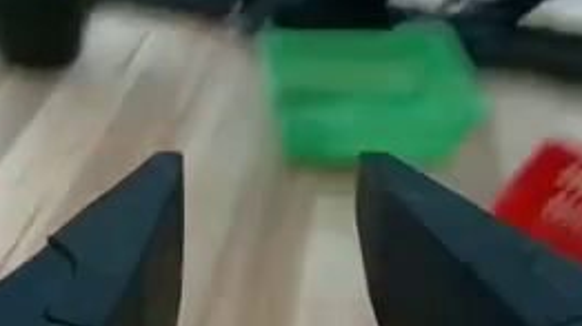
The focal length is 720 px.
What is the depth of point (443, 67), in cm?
56.3
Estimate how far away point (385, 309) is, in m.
0.091
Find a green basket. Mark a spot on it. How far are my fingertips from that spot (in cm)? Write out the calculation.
Where the fingertips would meet: at (282, 189), depth: about 11.0 cm
Green basket: at (376, 92), depth: about 58.0 cm
Forward = object depth - fingertip depth = 58.0 - 11.0 = 47.0 cm
Right of the fingertips: about 11.9 cm
Down from the fingertips: about 0.4 cm
Total distance = sqrt(forward^2 + right^2 + down^2) = sqrt(47.0^2 + 11.9^2 + 0.4^2) = 48.5 cm
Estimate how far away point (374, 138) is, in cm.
53.5
